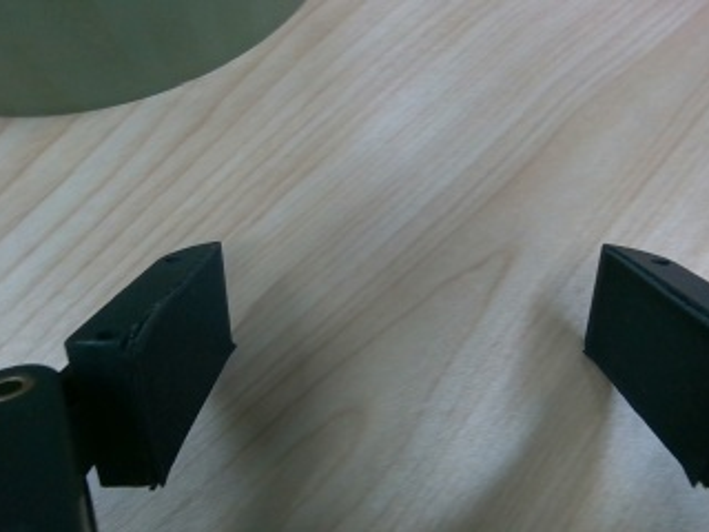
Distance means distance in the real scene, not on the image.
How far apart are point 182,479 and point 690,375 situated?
89 mm

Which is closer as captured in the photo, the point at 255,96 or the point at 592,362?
the point at 592,362

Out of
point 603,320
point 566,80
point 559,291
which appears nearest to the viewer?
point 603,320

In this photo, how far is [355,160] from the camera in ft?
0.405

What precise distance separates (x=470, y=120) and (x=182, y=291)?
89 mm

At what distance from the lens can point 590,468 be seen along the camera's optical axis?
9.1cm

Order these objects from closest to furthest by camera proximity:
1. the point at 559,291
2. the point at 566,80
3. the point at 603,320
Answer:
the point at 603,320 → the point at 559,291 → the point at 566,80

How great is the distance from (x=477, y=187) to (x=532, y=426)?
5.7 centimetres

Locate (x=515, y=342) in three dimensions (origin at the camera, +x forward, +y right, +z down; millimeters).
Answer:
(102, 35, 16)

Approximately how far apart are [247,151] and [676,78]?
0.122 m

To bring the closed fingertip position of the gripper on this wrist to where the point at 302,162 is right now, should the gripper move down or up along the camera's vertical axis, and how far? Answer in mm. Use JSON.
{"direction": "up", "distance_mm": 34}

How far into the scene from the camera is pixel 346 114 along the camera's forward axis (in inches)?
5.12

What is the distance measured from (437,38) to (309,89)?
4.2cm

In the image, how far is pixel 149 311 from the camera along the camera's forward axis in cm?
6.8

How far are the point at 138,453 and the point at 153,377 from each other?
0.42 inches

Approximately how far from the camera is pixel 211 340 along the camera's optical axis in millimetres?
84

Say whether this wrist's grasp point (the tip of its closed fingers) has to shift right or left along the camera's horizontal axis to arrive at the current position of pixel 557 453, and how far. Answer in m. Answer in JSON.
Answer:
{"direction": "right", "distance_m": 0.026}

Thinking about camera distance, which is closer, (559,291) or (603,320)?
(603,320)

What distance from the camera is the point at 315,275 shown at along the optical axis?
11.0 centimetres

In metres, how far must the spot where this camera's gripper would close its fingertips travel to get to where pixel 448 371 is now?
0.020

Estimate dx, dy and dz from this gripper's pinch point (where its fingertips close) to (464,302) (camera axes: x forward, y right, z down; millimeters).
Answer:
(-7, 11, 1)

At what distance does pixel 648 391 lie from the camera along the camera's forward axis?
7.4cm

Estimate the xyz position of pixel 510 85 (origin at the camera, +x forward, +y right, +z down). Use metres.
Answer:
(0.133, 0.044, -0.051)

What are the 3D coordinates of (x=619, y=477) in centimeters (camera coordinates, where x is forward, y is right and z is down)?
(9.0, 5.1, 4.1)

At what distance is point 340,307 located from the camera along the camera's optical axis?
0.107 meters

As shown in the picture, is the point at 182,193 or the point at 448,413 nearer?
the point at 448,413

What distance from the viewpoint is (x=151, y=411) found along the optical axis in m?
0.066
